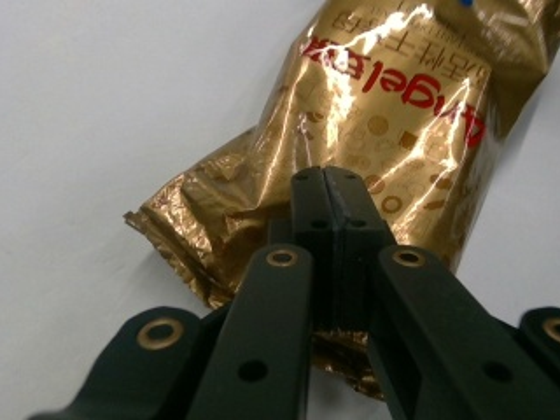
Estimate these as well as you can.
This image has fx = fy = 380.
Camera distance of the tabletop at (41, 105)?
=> Looks like 16.0 centimetres.
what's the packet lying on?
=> a plain, pale surface
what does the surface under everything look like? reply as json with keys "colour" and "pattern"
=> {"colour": "white or light grey", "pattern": "plain"}
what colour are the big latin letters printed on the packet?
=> red
